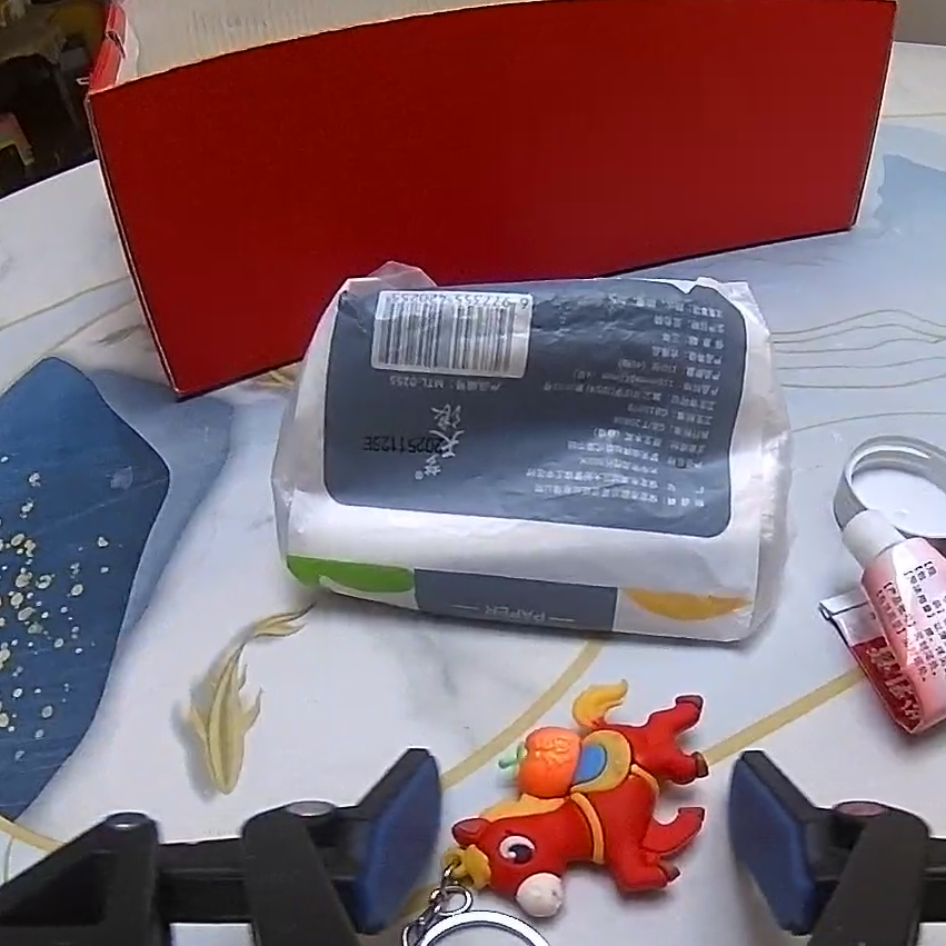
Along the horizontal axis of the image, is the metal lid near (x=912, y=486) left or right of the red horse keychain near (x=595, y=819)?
Right
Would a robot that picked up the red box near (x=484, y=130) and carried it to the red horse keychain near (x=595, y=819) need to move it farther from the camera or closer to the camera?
Closer
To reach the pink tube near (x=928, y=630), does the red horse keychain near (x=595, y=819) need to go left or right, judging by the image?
Right
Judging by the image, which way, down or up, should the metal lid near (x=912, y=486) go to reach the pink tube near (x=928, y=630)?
Down
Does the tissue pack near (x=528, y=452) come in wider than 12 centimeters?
No
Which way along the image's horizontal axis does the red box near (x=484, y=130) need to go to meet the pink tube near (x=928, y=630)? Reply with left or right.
Right
